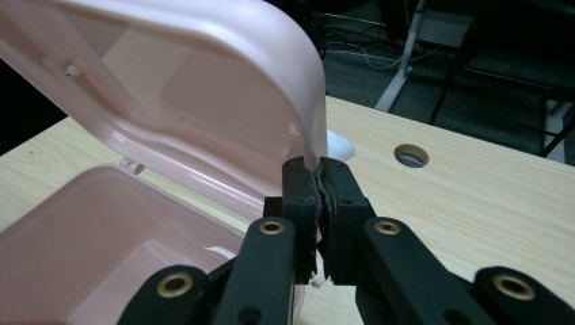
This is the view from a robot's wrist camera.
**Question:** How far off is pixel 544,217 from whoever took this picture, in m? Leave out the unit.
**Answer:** 0.356

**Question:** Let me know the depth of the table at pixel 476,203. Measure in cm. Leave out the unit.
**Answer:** 37.2

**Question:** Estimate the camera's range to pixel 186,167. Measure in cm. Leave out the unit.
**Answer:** 22.0

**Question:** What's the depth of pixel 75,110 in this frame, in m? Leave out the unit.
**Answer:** 0.214

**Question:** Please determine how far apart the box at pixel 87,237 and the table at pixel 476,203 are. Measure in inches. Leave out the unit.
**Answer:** 17.3

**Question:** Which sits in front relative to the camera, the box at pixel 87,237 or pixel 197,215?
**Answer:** pixel 197,215

